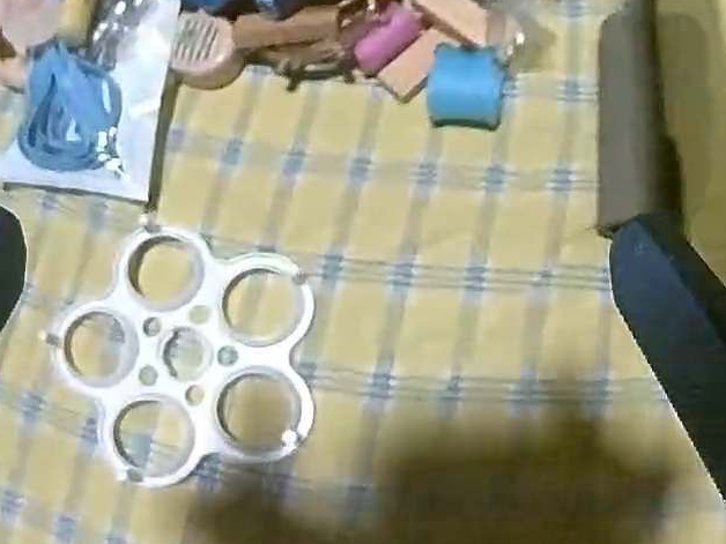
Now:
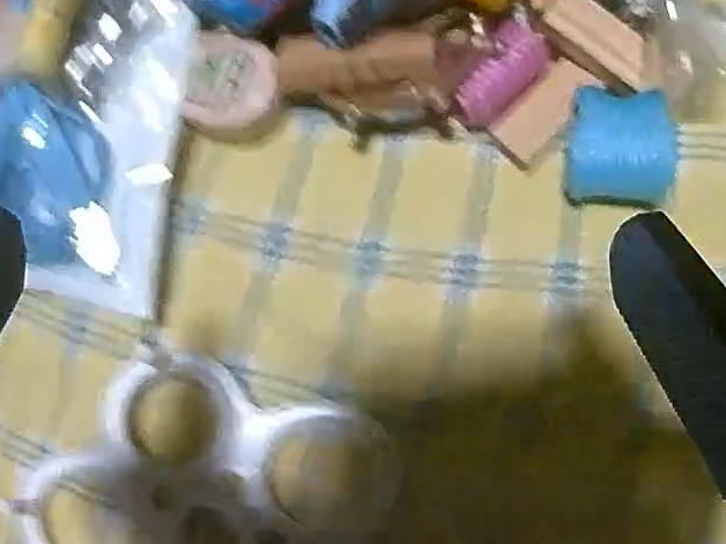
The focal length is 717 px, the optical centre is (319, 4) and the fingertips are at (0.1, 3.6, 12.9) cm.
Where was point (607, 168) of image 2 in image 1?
[453, 97]
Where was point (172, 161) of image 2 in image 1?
[164, 97]
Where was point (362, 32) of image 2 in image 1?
[290, 9]
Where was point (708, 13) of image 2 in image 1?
out of view
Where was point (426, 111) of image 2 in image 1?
[336, 64]
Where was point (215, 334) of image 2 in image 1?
[191, 213]
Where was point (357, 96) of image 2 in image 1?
[286, 52]
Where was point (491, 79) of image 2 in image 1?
[379, 40]
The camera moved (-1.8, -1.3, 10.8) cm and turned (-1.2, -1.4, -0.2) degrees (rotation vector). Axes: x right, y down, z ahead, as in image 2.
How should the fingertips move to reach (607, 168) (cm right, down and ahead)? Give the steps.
Match in image 1: (453, 97)
Lens distortion: too large to triangulate
Estimated depth ≈ 18.5 cm
Right of the camera ≈ 8.0 cm
Down from the camera ≈ 4.6 cm
Offset = (right, down, depth) − fingertips = (8.0, 4.6, 18.5) − (0.1, 3.6, 12.9) = (7.9, 1.0, 5.6) cm
Is that point where the fingertips would close? no
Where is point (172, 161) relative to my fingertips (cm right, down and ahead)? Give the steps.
Match in image 1: (164, 97)
Lens distortion: small
Without the rotation = (164, 97) rotated by (1.2, 1.4, 0.2) degrees = (182, 81)
Disparity in y = 81 − 161 = -80 px
Pixels from centre = 81 − 4 = 77 px
Depth = (focal length × move down − pixels from centre × move ahead) / disparity = (717 × (-1.3) − 77 × 10.8) / (-80) = (-932.1 − 831.6) / (-80) = -1763.7 / (-80) = 22.0 cm
Right of the camera ≈ -4.7 cm
Down from the camera ≈ 5.0 cm
Offset = (right, down, depth) − fingertips = (-4.7, 5.0, 22.0) − (0.1, 3.6, 12.9) = (-4.8, 1.4, 9.1) cm
Is that point where the fingertips would close? no
